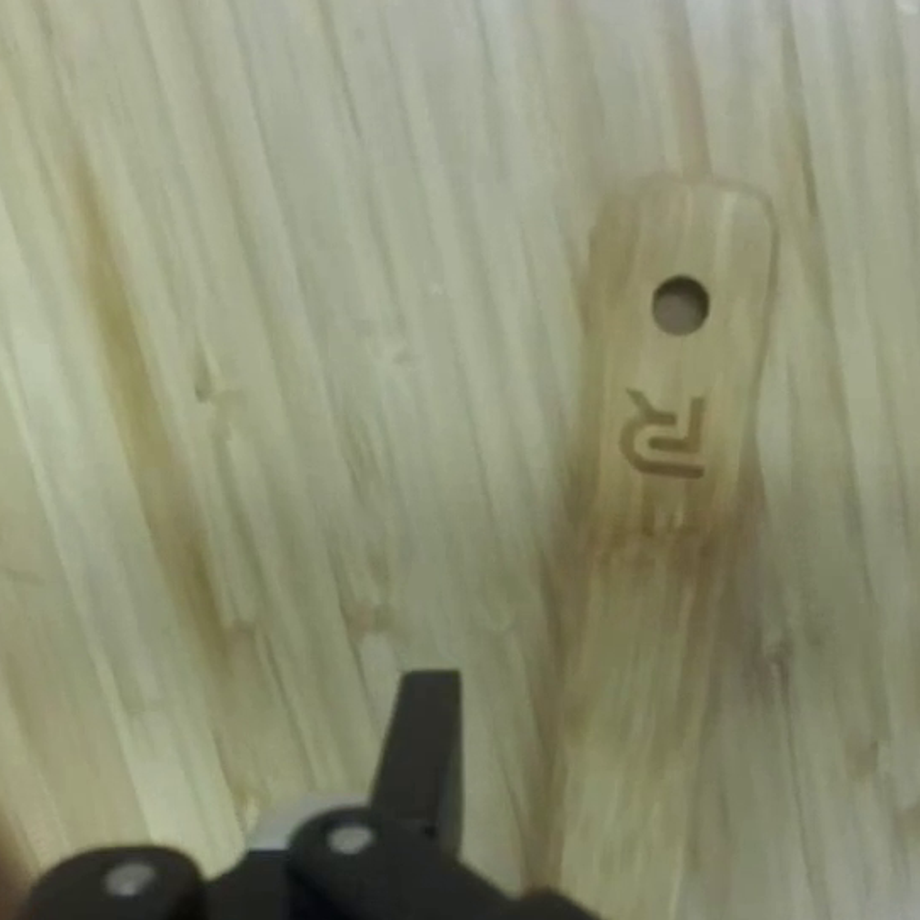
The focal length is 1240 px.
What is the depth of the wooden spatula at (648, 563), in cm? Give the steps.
True size ≈ 2.4 cm
Opposite edges: (569, 556), (736, 571)
Size in pixels = √((736 − 569)² + (571 − 556)²) = 168 px
Depth = focal length × true size / size in pixels = 1240 × 2.4 / 168 = 17.7 cm
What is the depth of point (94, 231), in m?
0.181
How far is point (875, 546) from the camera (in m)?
0.184
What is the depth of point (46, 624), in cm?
20.0
